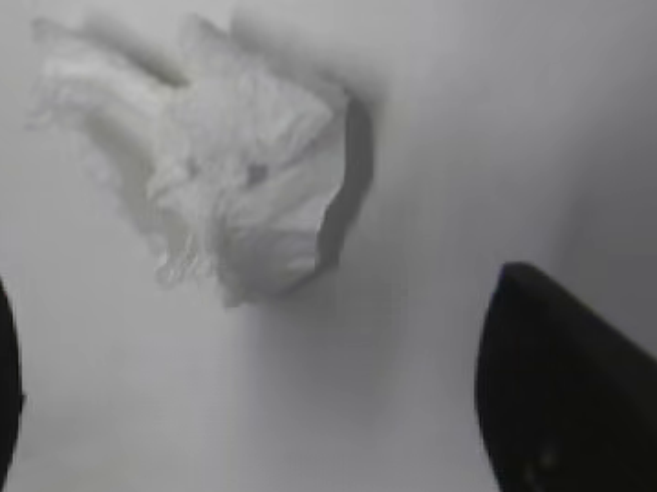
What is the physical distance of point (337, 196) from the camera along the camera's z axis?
0.184 meters

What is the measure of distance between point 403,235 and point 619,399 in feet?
0.319

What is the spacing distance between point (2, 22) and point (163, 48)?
0.035 m

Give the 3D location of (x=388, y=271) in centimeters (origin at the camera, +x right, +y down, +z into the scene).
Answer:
(1.2, 0.5, 18.8)

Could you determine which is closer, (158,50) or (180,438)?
(158,50)

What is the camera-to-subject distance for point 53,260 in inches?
7.64

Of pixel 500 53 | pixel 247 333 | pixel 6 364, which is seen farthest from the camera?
pixel 247 333

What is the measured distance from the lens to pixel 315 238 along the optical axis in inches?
7.31

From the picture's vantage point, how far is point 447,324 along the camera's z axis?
190 millimetres

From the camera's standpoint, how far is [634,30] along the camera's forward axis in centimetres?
16.9

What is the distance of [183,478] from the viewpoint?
207mm

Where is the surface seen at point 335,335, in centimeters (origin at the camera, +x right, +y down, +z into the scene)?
(0.1, 1.9, 19.3)

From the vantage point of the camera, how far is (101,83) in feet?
0.596

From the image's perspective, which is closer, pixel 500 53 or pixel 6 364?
pixel 6 364

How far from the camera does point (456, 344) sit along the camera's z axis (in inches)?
7.51

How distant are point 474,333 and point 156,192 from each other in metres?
0.072

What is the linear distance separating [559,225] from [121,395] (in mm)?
101

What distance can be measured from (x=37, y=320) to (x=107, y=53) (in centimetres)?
6.3

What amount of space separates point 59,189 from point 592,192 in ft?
0.358

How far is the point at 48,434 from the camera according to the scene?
0.680 feet

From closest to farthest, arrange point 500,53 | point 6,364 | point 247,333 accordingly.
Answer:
point 6,364
point 500,53
point 247,333

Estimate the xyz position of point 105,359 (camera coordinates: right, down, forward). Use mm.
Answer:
(-50, 25, 200)

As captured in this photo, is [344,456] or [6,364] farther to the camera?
[344,456]
